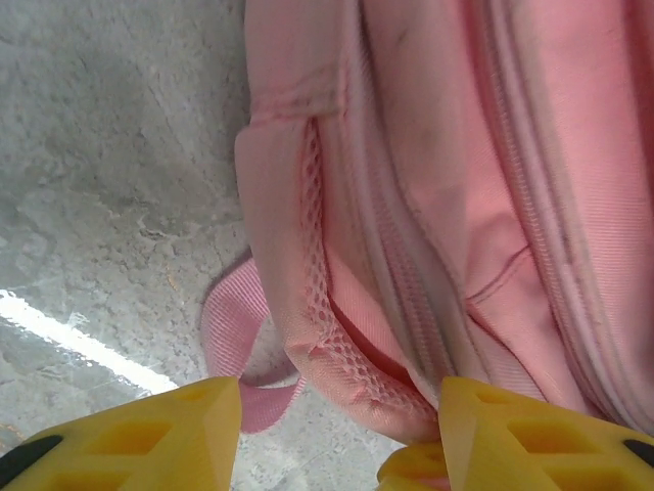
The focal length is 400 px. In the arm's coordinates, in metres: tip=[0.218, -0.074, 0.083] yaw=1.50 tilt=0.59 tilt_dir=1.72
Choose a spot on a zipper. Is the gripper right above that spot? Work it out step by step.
Zipper: pixel (529, 179)
Spot straight below the gripper: (296, 356)
Gap right in the picture ≈ 0.059 m
Gap up in the picture ≈ 0.044 m
Picture right, in the arm's axes = (cos(yaw), sin(yaw)) = (cos(1.50), sin(1.50)) = (0.071, 0.997)
Picture up, in the arm's axes = (-sin(yaw), cos(yaw)) = (-0.997, 0.071)
Move = gap right * picture right + gap up * picture up = 0.059 * (0.071, 0.997) + 0.044 * (-0.997, 0.071) = (-0.040, 0.062) m
New position = tip + move = (0.218, -0.074) + (-0.040, 0.062) = (0.178, -0.012) m
Distance to move = sqrt((-0.040)^2 + 0.062^2) = 0.074 m
Lined up (within 0.02 m)? 0.074 >= 0.02, so no
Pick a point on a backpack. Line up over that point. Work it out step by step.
Backpack: pixel (446, 158)
Spot straight below the gripper: (296, 356)
Gap right in the picture ≈ 0.033 m
Gap up in the picture ≈ 0.051 m
Picture right, in the arm's axes = (cos(yaw), sin(yaw)) = (cos(1.50), sin(1.50)) = (0.071, 0.997)
Picture up, in the arm's axes = (-sin(yaw), cos(yaw)) = (-0.997, 0.071)
Move = gap right * picture right + gap up * picture up = 0.033 * (0.071, 0.997) + 0.051 * (-0.997, 0.071) = (-0.049, 0.037) m
New position = tip + move = (0.218, -0.074) + (-0.049, 0.037) = (0.169, -0.037) m
Distance to move = sqrt((-0.049)^2 + 0.037^2) = 0.061 m
Lined up already (within 0.02 m)? 0.061 >= 0.02, so no
